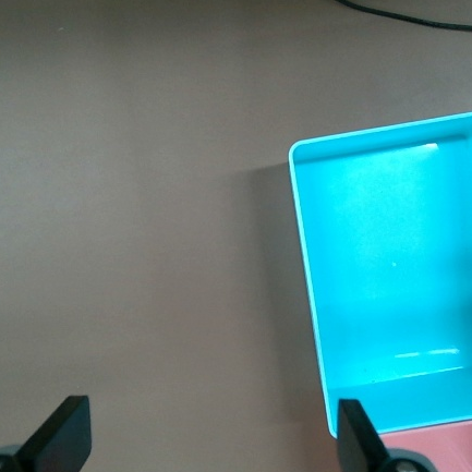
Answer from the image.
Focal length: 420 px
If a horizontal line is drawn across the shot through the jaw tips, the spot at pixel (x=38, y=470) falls below it.
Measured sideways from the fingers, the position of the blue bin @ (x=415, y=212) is 22.7cm to the right.
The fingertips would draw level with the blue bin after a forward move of 37.0cm.
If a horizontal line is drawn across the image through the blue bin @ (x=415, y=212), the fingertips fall below it.
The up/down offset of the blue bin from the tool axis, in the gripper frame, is 7.1cm up.
